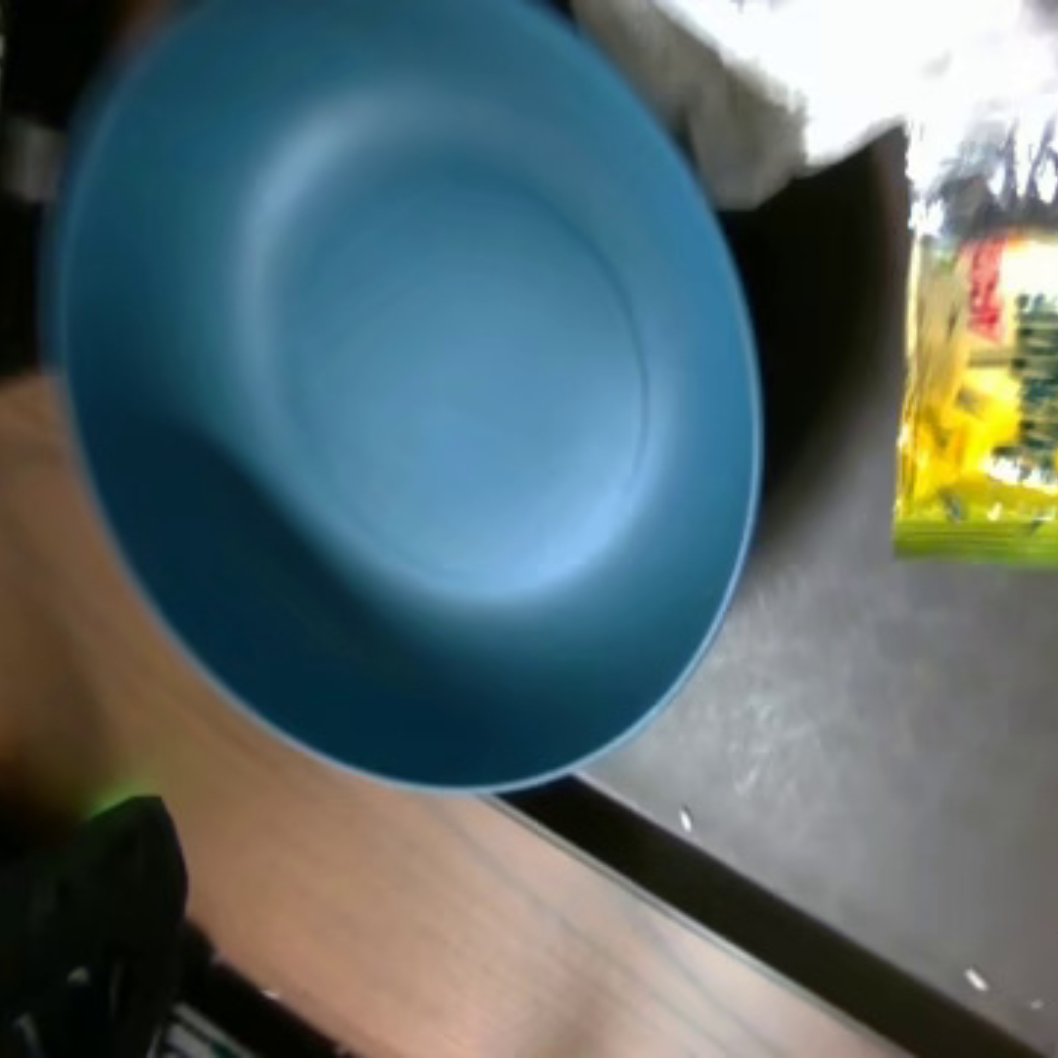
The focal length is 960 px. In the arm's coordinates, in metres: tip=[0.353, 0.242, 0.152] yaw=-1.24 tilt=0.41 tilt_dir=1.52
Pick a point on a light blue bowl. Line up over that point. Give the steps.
Light blue bowl: at (401, 327)
Going straight down, the gripper lands at: (869, 496)
Offset right in the image ≈ -0.137 m
Offset up in the image ≈ 0.038 m
Image right, in the arm's axes = (cos(yaw), sin(yaw)) = (cos(-1.24), sin(-1.24)) = (0.325, -0.946)
Image up, in the arm's axes = (-sin(yaw), cos(yaw)) = (0.946, 0.325)
Move = offset right × image right + offset up × image up = -0.137 × (0.325, -0.946) + 0.038 × (0.946, 0.325) = (-0.009, 0.142) m
New position = tip + move = (0.353, 0.242) + (-0.009, 0.142) = (0.344, 0.384) m
Length of the move = √((-0.009)² + 0.142²) = 0.142 m
Lined up already (within 0.02 m)? 0.142 ≥ 0.02, so no
